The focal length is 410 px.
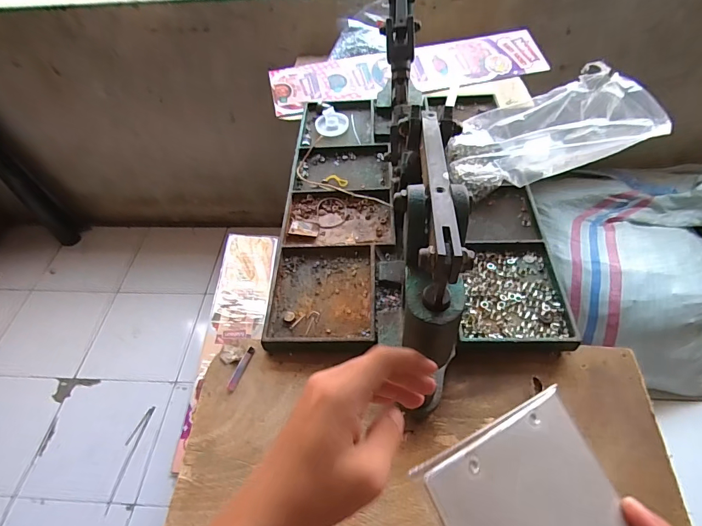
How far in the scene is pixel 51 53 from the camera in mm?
1227

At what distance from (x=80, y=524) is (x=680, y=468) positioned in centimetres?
159.1

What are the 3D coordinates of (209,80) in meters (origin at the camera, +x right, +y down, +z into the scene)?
(-0.428, -0.554, 1.242)

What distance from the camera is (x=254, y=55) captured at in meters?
1.164

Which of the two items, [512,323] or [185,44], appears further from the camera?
[185,44]

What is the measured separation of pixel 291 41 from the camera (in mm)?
1118

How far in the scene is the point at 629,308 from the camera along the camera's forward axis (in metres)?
1.023

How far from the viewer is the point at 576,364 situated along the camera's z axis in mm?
462

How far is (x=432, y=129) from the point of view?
0.345 meters

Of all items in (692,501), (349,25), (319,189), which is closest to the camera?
(319,189)

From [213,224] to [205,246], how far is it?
19.0cm

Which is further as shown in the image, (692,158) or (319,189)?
(692,158)

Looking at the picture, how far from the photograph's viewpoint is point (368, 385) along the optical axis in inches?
10.06

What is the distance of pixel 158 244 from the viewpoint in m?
1.628

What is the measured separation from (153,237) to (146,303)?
291 millimetres

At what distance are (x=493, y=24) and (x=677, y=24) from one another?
1.475 feet

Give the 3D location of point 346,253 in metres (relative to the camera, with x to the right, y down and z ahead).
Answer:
(-0.006, -0.013, 0.560)

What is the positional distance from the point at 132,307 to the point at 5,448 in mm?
614

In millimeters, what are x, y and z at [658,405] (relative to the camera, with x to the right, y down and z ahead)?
(879, 408, 1173)

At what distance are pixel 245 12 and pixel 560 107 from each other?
2.821 ft

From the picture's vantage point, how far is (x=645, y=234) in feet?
3.683

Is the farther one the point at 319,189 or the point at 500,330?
the point at 319,189

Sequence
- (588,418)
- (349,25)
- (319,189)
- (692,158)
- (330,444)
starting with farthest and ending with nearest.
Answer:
(692,158), (349,25), (319,189), (588,418), (330,444)
